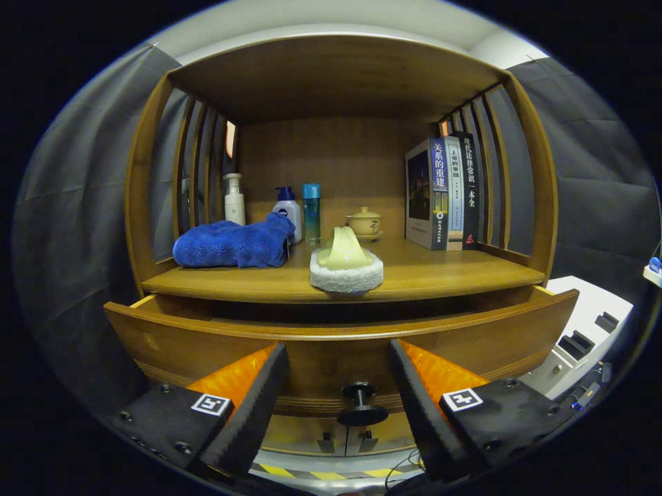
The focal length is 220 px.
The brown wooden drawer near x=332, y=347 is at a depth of six inches.
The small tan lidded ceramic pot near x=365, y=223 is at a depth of eighteen inches.
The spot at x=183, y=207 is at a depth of thirteen inches.
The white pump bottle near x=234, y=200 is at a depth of eighteen inches.
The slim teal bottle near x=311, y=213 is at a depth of nineteen inches.
